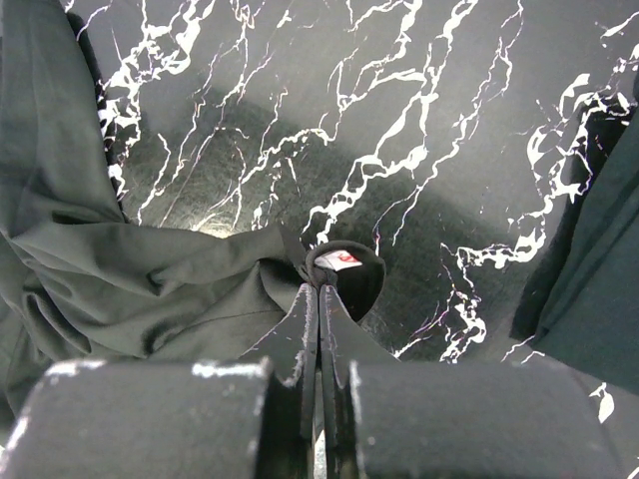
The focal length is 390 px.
Operator: depth from camera for point [25, 163]
Robot: About 32.3 cm.
Operator: Compute the depth of point [149, 88] in camera coordinates.
Robot: About 33.5 cm.
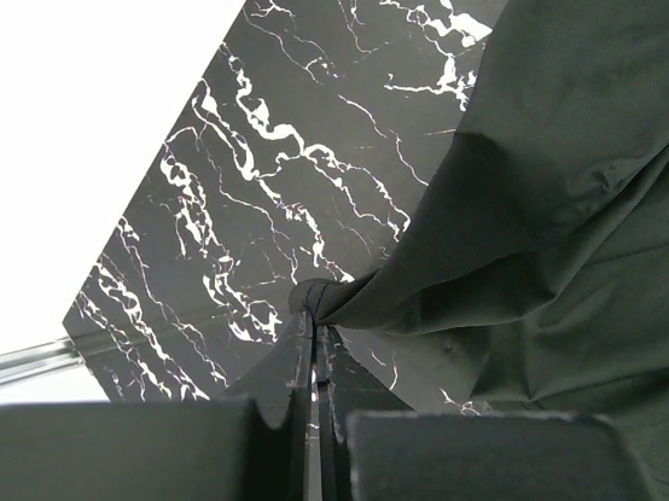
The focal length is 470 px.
Operator: depth from camera for point [181, 116]
Robot: About 45.5 cm.
Operator: Compute the depth of point [562, 314] in camera coordinates.
Robot: About 30.6 cm.
